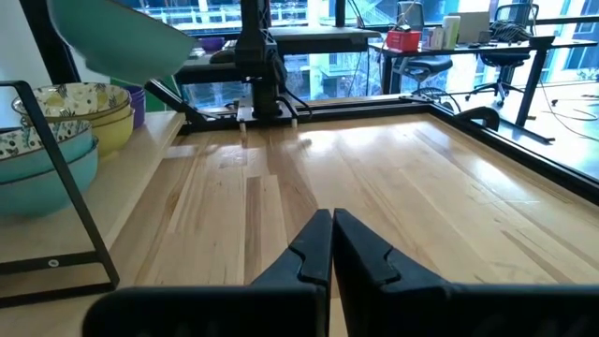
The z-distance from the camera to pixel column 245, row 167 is 18.8 in.
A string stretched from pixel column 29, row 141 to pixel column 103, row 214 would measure 5.1 in.
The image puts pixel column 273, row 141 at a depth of 22.2 in.
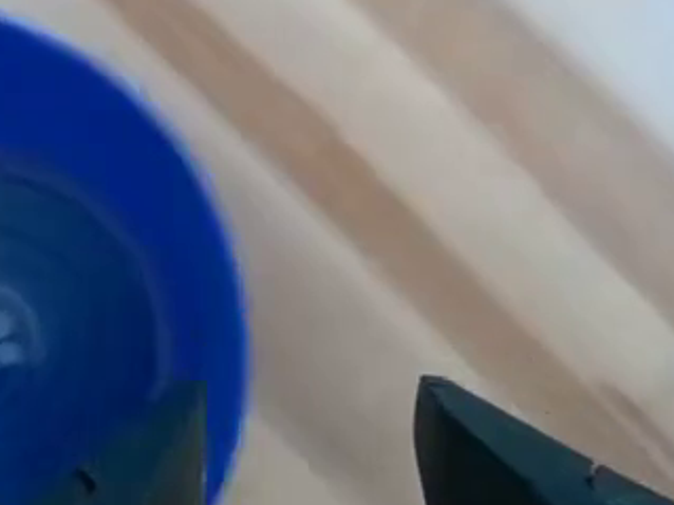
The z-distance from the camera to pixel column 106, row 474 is 2.7 in.
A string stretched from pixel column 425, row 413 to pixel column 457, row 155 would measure 3.7 in.
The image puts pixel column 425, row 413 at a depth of 3.9 in.
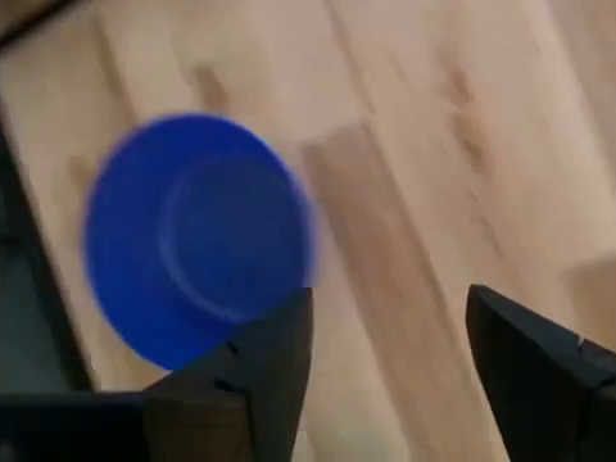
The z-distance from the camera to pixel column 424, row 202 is 7.7 in.
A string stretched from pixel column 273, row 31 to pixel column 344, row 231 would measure 4.2 in.
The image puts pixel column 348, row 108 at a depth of 8.0 in.
